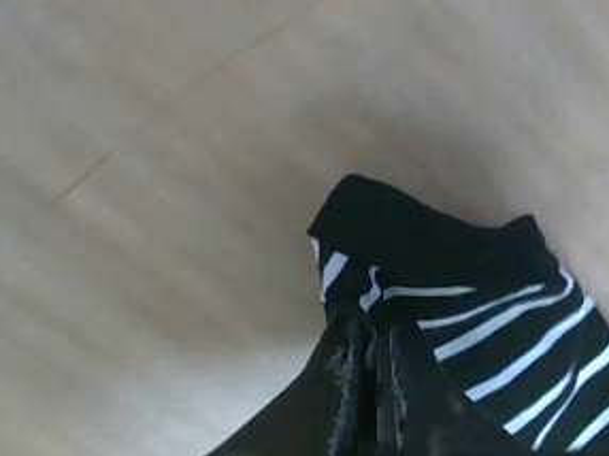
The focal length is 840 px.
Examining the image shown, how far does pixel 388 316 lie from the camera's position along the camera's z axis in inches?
5.47

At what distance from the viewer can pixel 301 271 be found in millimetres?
149

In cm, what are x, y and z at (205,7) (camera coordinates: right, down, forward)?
(-1.5, -3.4, 13.2)

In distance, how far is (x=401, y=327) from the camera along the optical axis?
133mm

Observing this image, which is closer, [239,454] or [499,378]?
[239,454]

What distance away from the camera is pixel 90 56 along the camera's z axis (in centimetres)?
13.2

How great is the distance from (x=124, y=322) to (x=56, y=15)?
5.1cm

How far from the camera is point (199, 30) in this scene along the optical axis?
0.133 metres

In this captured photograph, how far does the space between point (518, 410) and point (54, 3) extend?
111 mm

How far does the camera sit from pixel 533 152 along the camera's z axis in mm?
149

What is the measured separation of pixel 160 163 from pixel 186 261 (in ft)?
0.057

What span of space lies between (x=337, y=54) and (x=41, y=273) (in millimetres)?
60

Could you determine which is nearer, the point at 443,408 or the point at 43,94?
the point at 443,408

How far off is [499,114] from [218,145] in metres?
0.049

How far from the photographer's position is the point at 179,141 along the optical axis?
0.138 metres

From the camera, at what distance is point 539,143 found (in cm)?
14.9

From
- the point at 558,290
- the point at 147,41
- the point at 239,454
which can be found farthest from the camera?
the point at 558,290

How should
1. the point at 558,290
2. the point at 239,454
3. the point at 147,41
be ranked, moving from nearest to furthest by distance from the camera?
1. the point at 239,454
2. the point at 147,41
3. the point at 558,290

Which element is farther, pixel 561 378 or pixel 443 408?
pixel 561 378

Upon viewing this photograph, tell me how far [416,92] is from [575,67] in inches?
1.18

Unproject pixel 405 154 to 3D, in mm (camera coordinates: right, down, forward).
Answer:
(18, -13, 145)

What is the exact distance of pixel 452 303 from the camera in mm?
153

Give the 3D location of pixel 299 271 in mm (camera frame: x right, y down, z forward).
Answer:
(-1, 8, 149)
